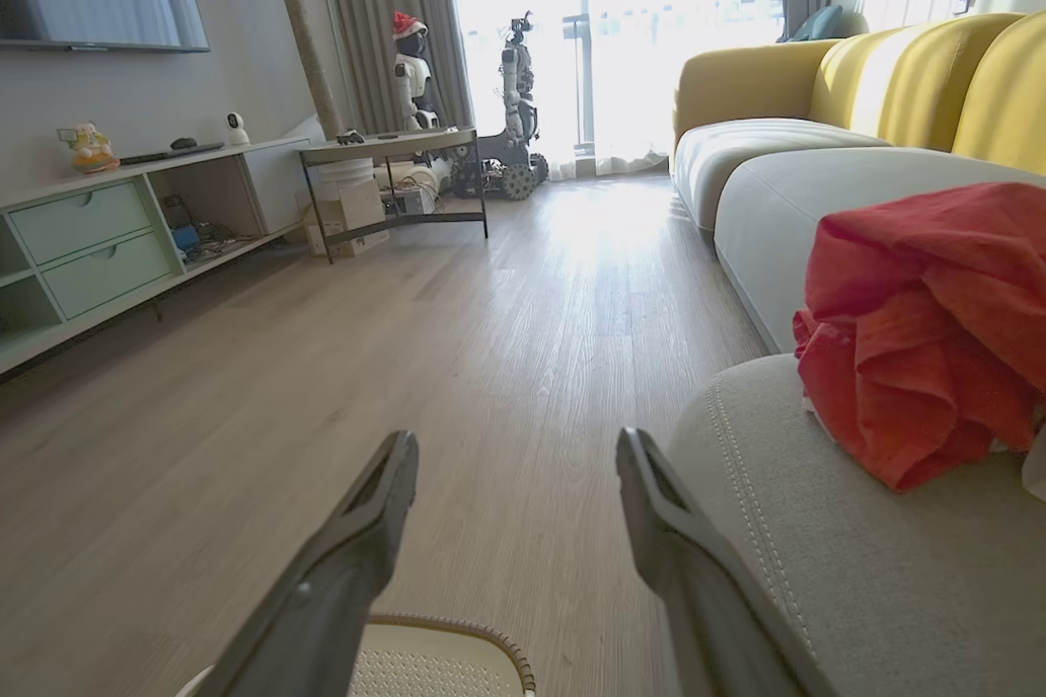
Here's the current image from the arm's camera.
Looking at the picture, what's the actual width of the pale green drawer cabinet (cm)? Format: JSON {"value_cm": 14}
Please, the length of the pale green drawer cabinet (cm)? Format: JSON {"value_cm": 34}
Camera-to-long grey sofa range (cm)? Format: JSON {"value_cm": 102}
Estimate depth: the pale green drawer cabinet. (Unit: cm) Format: JSON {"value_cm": 141}
